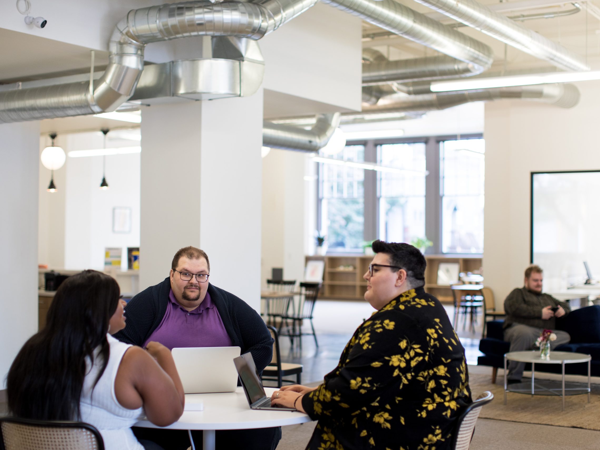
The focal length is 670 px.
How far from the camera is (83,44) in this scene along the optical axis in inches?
196

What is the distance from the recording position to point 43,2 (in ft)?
15.5

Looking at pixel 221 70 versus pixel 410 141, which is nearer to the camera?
pixel 221 70

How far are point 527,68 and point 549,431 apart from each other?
20.3ft

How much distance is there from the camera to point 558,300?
7.78 m

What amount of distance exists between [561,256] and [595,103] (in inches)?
88.0

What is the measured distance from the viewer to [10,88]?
256 inches

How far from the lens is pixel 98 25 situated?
508 centimetres

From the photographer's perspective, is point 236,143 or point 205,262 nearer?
point 205,262

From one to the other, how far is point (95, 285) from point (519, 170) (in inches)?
346

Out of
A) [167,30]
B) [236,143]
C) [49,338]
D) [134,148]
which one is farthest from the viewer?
[134,148]

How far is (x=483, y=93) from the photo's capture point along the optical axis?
9.60 m

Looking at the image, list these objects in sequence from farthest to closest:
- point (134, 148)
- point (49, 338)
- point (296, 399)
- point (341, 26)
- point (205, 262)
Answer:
1. point (134, 148)
2. point (341, 26)
3. point (205, 262)
4. point (296, 399)
5. point (49, 338)

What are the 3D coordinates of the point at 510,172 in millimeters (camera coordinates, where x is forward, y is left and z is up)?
(10138, -3165, 790)

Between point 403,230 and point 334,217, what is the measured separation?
2046 millimetres

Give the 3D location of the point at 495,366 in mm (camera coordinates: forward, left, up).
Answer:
(7256, -2110, -1521)

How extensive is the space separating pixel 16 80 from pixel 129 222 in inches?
326

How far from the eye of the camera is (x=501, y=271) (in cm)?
1009

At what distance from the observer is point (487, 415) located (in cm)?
595

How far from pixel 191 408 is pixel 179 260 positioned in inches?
37.1

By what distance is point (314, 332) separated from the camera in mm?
10723

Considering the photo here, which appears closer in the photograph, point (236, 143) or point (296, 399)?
point (296, 399)

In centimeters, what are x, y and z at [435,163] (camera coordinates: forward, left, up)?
(1794, -361, 163)
